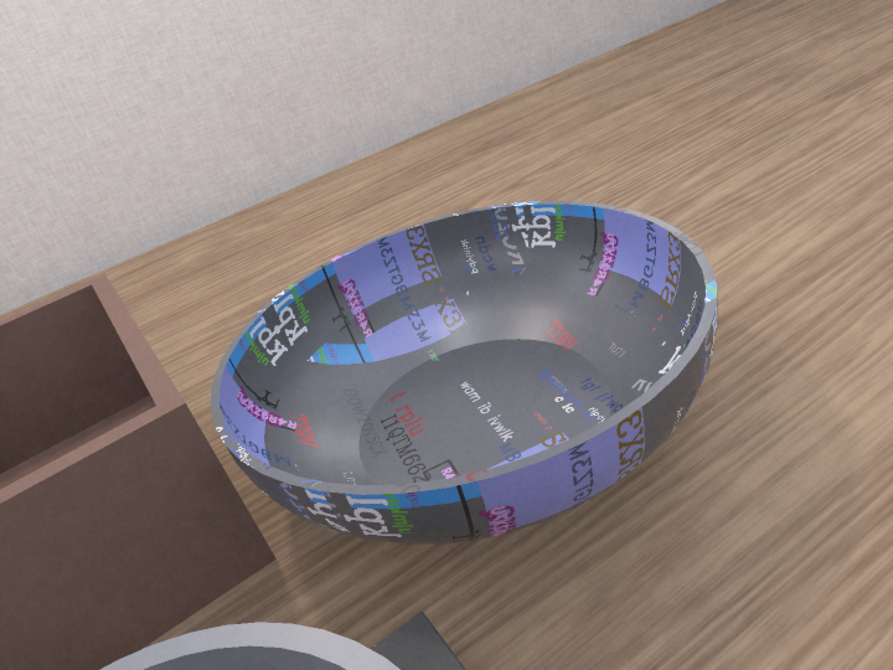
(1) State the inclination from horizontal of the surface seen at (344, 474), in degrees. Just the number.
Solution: 29
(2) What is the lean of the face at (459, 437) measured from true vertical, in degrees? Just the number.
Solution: 90
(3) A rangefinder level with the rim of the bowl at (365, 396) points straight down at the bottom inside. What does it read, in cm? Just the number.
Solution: 6
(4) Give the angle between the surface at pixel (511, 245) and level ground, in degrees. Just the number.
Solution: 72
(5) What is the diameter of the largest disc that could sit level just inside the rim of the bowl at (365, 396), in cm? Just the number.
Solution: 20
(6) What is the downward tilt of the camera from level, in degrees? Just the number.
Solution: 31
